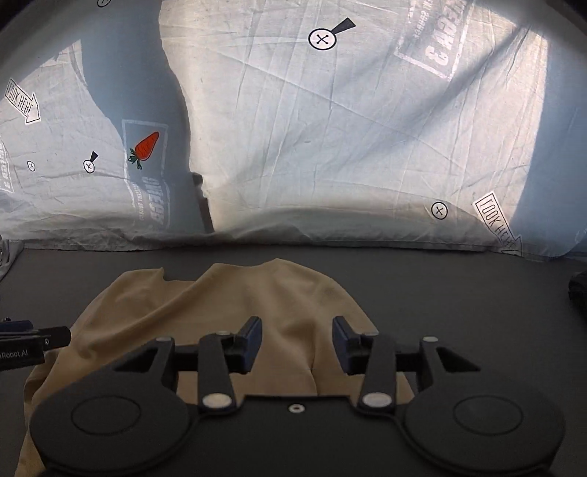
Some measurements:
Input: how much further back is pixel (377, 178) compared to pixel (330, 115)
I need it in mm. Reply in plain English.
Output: by 71 mm
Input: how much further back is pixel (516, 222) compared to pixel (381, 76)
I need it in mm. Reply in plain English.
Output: by 118 mm
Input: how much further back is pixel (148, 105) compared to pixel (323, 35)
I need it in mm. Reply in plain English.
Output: by 52 mm
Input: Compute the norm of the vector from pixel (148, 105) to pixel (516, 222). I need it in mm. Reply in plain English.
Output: Around 601 mm, point to point.
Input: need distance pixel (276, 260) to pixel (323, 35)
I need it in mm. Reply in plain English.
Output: Roughly 290 mm.
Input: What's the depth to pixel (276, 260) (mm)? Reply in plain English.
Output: Around 370 mm.
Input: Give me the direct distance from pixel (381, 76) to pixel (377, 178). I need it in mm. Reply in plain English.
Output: Estimated: 145 mm.
